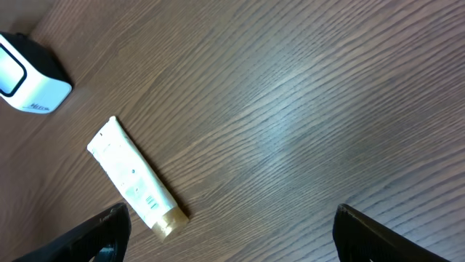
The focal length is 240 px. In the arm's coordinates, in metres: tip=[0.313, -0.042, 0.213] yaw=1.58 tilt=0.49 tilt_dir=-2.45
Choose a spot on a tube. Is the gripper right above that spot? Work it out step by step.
Tube: pixel (112, 148)
Spot straight below the gripper: (285, 148)
Error right in the picture ≈ -0.270 m
Error up in the picture ≈ -0.012 m
Picture right, in the arm's axes = (cos(yaw), sin(yaw)) = (cos(1.58), sin(1.58)) = (-0.009, 1.000)
Picture up, in the arm's axes = (-sin(yaw), cos(yaw)) = (-1.000, -0.009)
Move = error right × picture right + error up × picture up = -0.270 × (-0.009, 1.000) + (-0.012) × (-1.000, -0.009) = (0.014, -0.270) m
Goal = tip + move = (0.313, -0.042) + (0.014, -0.270) = (0.327, -0.312) m
Distance to move = √(0.014² + (-0.270)²) = 0.270 m
Lined up (within 0.02 m)? 0.270 ≥ 0.02, so no
